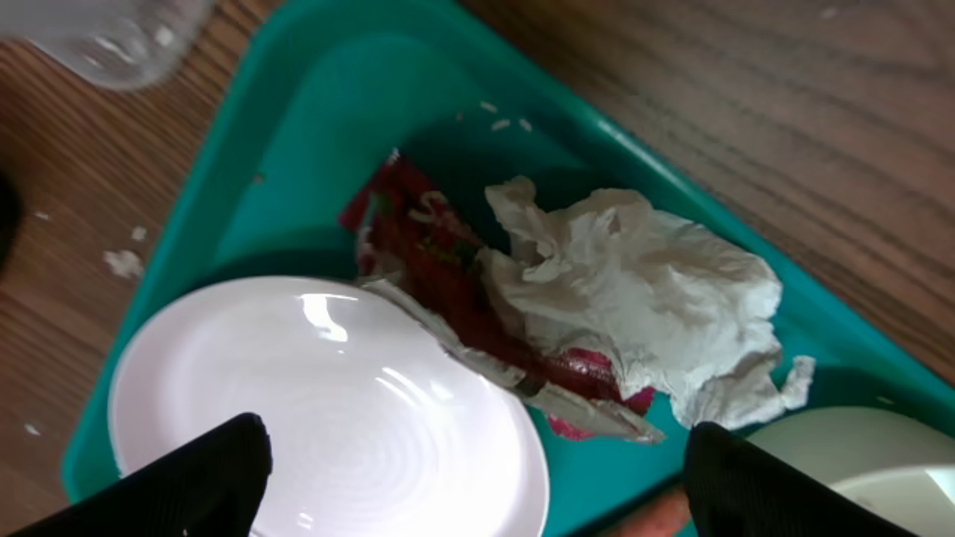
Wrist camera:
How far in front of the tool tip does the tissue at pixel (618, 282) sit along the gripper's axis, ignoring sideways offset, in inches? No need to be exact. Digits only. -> 2
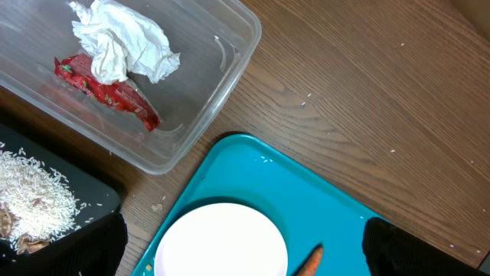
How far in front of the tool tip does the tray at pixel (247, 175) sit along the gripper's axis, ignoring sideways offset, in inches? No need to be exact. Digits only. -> 9
